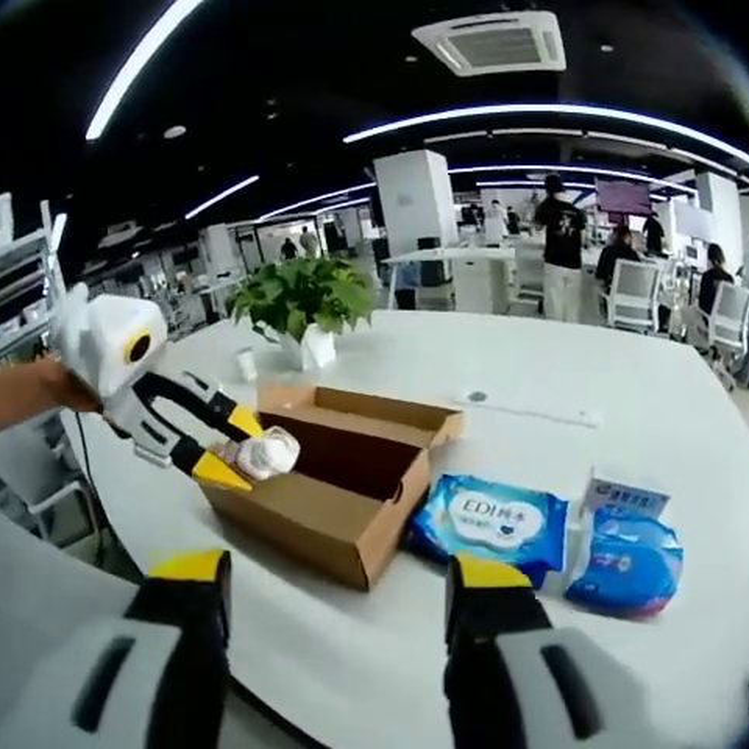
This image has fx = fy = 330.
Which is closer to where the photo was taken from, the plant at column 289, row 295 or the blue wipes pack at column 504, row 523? blue wipes pack
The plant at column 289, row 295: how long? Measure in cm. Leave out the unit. 37.2
